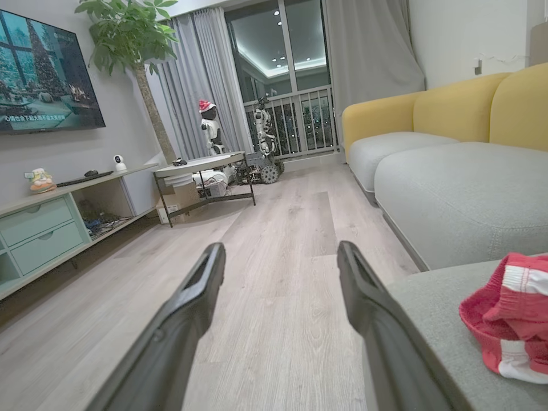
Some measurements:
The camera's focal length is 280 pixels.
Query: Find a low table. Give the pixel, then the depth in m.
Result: column 208, row 162, 2.30 m
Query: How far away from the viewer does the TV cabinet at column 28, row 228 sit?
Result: 1.47 m
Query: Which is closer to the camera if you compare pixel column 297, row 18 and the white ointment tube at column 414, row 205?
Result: I don't see a white ointment tube.
